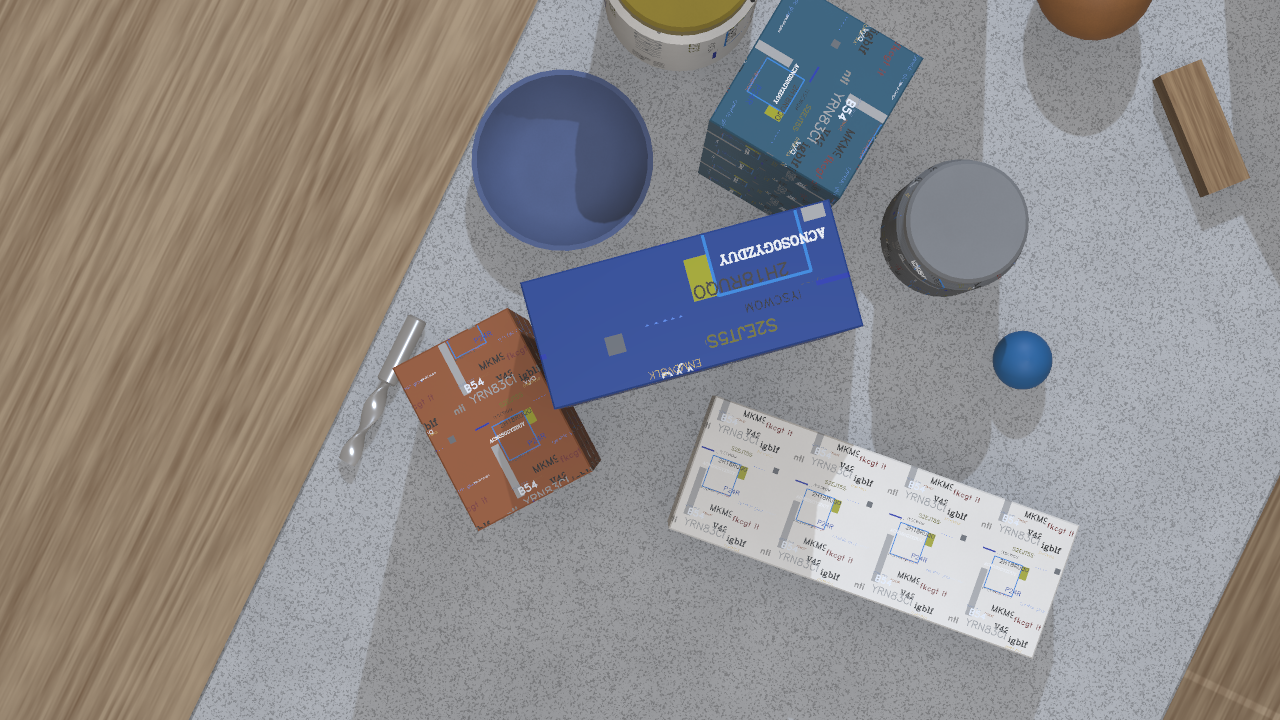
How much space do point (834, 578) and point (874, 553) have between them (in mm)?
25

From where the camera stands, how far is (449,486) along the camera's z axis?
110.3 cm

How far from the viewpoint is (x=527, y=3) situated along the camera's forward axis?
1.83 m

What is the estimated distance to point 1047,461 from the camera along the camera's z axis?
1101 mm

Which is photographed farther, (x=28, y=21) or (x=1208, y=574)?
(x=28, y=21)

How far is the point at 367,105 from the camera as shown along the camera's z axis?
72.10 inches

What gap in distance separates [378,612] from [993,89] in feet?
1.53

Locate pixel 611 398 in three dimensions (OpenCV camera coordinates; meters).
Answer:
(-0.016, 0.022, 1.103)

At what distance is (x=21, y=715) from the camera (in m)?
1.82

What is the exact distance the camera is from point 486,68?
6.008 ft

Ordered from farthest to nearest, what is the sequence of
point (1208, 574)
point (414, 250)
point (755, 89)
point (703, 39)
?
point (414, 250) > point (1208, 574) > point (703, 39) > point (755, 89)

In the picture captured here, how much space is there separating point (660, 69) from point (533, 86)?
76 mm

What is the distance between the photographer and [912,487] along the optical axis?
1033mm

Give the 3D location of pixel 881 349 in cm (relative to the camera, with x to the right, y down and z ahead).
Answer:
(13.9, -0.6, 110.3)

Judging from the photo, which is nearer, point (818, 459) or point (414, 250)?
point (818, 459)

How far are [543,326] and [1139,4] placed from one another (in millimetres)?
405

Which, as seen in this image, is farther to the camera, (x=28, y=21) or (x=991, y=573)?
(x=28, y=21)

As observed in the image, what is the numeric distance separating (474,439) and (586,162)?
227 millimetres

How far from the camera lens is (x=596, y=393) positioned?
0.88 metres

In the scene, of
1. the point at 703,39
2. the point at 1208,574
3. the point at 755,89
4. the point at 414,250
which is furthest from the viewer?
the point at 414,250

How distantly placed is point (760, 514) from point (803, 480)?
0.03m

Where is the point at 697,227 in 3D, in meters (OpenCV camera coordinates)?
(0.033, -0.077, 1.104)

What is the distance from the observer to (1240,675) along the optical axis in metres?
1.82
